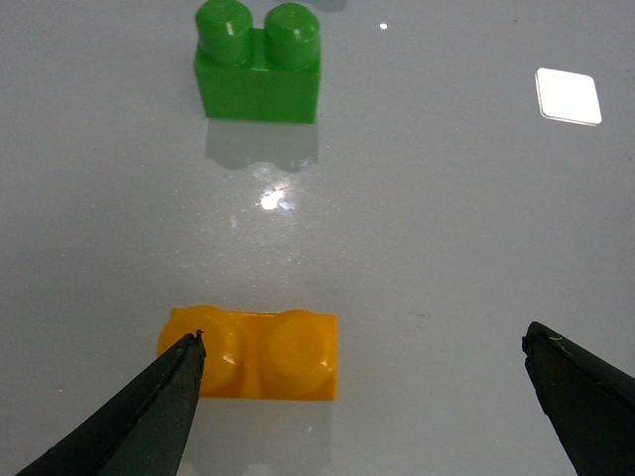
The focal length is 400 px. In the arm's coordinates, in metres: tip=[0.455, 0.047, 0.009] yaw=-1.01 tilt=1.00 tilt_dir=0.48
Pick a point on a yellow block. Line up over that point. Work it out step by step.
Yellow block: pixel (253, 353)
Going straight down, the gripper lands at: (331, 352)
Gap right in the image ≈ -0.026 m
Gap up in the image ≈ 0.001 m
Image right, in the arm's axes = (cos(yaw), sin(yaw)) = (cos(-1.01), sin(-1.01)) = (0.532, -0.847)
Image up, in the arm's axes = (-sin(yaw), cos(yaw)) = (0.847, 0.532)
Move = gap right × image right + gap up × image up = -0.026 × (0.532, -0.847) + 0.001 × (0.847, 0.532) = (-0.013, 0.023) m
Target = tip + move = (0.455, 0.047) + (-0.013, 0.023) = (0.442, 0.070) m
Distance to move = √((-0.013)² + 0.023²) = 0.026 m
Already lined up (within 0.02 m)? 0.026 ≥ 0.02, so no
